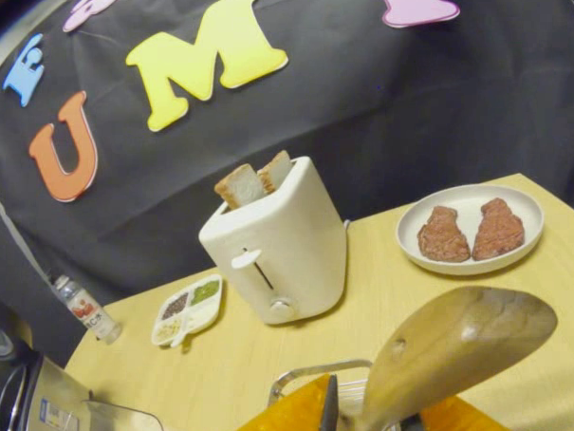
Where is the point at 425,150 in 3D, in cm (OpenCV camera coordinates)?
(27.1, -15.9, 56.4)

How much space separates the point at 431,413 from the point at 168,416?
363 millimetres

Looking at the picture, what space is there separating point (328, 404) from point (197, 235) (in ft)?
2.169

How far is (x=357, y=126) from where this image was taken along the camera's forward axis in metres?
0.574

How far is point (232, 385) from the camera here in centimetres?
30.0

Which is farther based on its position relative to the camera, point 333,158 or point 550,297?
point 333,158

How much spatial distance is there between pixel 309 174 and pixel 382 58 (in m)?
0.344

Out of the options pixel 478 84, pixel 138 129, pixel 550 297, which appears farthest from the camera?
pixel 138 129

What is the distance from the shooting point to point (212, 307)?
0.470 metres

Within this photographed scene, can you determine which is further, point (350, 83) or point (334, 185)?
point (334, 185)

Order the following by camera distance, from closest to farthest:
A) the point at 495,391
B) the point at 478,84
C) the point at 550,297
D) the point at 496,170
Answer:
the point at 495,391, the point at 550,297, the point at 478,84, the point at 496,170

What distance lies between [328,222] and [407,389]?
0.345 m

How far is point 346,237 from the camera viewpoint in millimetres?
487

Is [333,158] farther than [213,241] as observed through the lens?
Yes

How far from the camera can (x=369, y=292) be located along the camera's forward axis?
0.341m

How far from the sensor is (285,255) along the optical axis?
1.032ft

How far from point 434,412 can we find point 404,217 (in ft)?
1.180

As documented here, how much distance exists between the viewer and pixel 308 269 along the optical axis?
0.325 metres

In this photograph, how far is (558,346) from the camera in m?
0.152

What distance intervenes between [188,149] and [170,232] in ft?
0.759

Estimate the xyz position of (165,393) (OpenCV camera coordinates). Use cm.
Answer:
(-19.0, 26.5, 33.7)

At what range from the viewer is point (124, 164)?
0.691 m

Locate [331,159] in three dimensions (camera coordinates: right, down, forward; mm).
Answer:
(86, -128, 607)
